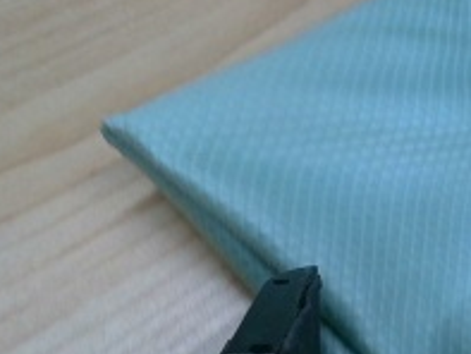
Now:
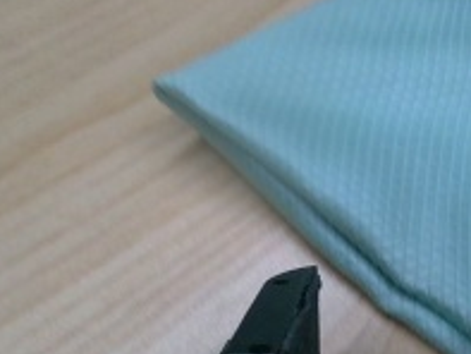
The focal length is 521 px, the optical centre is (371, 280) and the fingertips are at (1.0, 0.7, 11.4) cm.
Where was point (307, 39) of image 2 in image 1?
[284, 80]
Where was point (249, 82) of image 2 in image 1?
[216, 130]
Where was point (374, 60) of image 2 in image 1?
[359, 108]
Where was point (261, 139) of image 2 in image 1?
[228, 200]
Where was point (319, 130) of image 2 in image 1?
[294, 189]
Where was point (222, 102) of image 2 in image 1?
[183, 153]
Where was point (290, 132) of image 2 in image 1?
[261, 192]
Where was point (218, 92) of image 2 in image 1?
[179, 141]
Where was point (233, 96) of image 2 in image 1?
[196, 147]
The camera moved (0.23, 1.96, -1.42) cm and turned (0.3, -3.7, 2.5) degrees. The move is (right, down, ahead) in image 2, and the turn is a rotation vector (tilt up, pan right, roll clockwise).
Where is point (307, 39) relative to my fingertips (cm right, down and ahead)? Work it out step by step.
Same point in image 1: (284, 80)
Lens distortion: small
Without the rotation = (284, 80) rotated by (-0.3, 3.7, -2.5) degrees = (310, 88)
Parallax in y = 88 - 39 = 49 px
Pixels from centre = 88 - 280 = -192 px
Depth = (focal length * move down - pixels from centre * move ahead) / parallax = (521 * 1.96 - (-192) * (-1.42)) / 49 = (1021.16 - 272.64) / 49 = 748.52 / 49 = 15.3 cm
Right of the camera = (x - centre x) * depth / focal length = (307 - 371) * 15.3 / 521 = -1.9 cm
Down from the camera = (y - centre y) * depth / focal length = (39 - 280) * 15.3 / 521 = -7.1 cm
From the fingertips = (right, down, depth) - fingertips = (-1.9, -7.1, 15.3) - (1.0, 0.7, 11.4) = (-2.9, -7.8, 3.9) cm
Between the fingers? no
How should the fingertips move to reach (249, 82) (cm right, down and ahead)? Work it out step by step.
Same point in image 1: (216, 130)
Lens distortion: small
Without the rotation = (216, 130) rotated by (-0.3, 3.7, -2.5) degrees = (246, 142)
Parallax in y = 142 - 82 = 60 px
Pixels from centre = 142 - 280 = -138 px
Depth = (focal length * move down - pixels from centre * move ahead) / parallax = (521 * 1.96 - (-138) * (-1.42)) / 60 = (1021.16 - 195.96) / 60 = 825.2 / 60 = 13.8 cm
Right of the camera = (x - centre x) * depth / focal length = (249 - 371) * 13.8 / 521 = -3.2 cm
Down from the camera = (y - centre y) * depth / focal length = (82 - 280) * 13.8 / 521 = -5.2 cm
From the fingertips = (right, down, depth) - fingertips = (-3.2, -5.2, 13.8) - (1.0, 0.7, 11.4) = (-4.2, -5.9, 2.4) cm
Between the fingers? no
